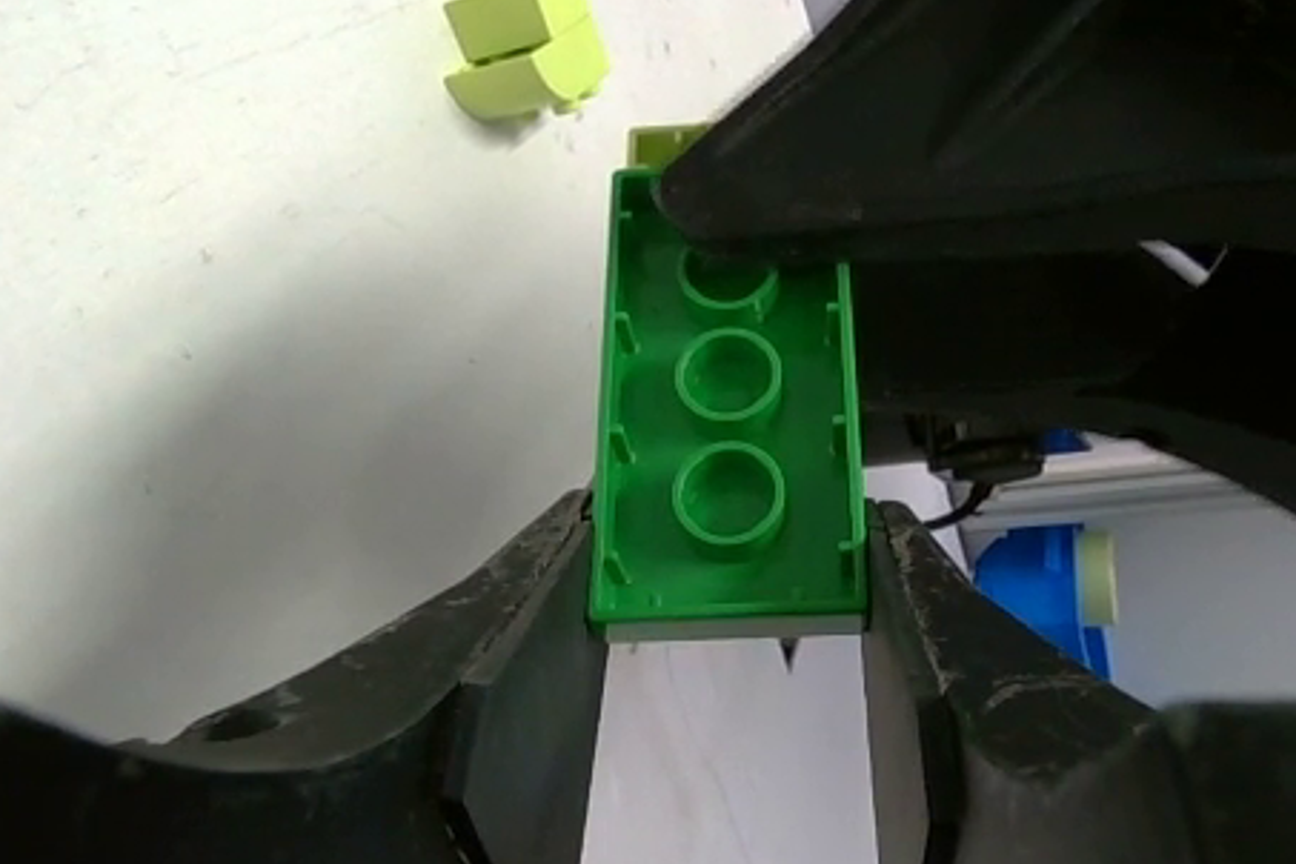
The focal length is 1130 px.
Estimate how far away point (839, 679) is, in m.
0.610
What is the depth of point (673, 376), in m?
0.147
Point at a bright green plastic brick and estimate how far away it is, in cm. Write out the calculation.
Position in the image: (730, 527)
Opposite edges: (602, 404), (856, 404)
Size in pixels = 856 - 602 = 254 px
Real size ≈ 3.2 cm
Distance from the camera = focal length · real size / size in pixels = 1130 · 3.2 / 254 = 14.2 cm
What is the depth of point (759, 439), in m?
0.142
